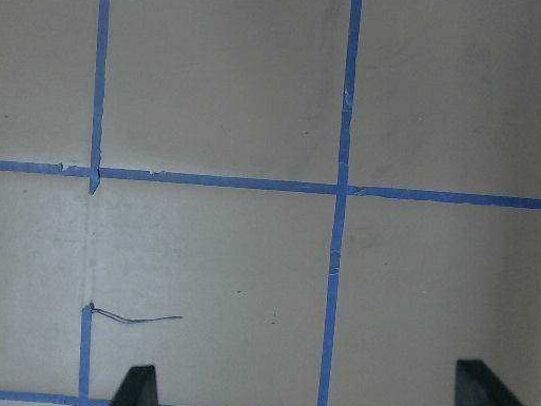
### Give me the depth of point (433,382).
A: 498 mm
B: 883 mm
A

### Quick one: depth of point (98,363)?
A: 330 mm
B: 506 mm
B

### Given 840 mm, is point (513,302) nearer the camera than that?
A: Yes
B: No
A

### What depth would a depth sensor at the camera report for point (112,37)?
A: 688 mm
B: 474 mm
B

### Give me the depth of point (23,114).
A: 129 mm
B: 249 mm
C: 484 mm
C

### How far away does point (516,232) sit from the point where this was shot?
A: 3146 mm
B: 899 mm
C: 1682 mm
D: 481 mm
D

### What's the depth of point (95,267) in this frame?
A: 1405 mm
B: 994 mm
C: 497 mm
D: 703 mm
C

